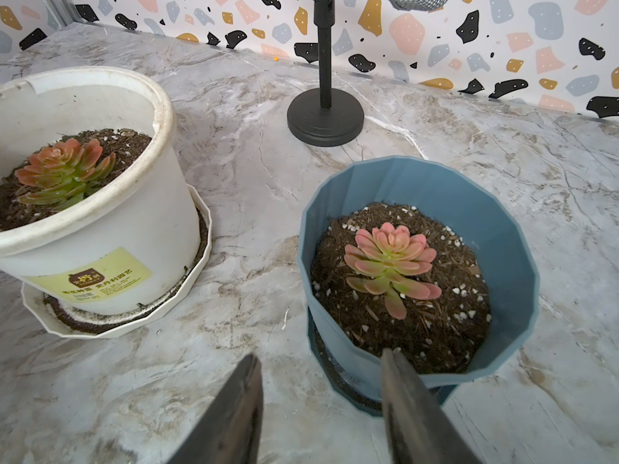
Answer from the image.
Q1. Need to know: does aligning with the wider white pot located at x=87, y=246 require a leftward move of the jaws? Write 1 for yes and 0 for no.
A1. 1

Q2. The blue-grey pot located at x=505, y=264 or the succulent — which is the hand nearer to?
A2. succulent

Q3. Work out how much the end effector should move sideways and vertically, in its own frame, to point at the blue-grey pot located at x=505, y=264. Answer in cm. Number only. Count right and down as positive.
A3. 11.5, 3.4

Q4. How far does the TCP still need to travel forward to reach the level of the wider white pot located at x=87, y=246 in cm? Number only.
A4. 9.4

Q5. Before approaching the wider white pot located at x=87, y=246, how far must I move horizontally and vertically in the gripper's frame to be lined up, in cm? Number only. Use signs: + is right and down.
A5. -15.2, 2.4

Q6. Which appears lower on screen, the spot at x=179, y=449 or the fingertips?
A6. the spot at x=179, y=449

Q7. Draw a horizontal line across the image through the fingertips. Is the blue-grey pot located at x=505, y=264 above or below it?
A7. above

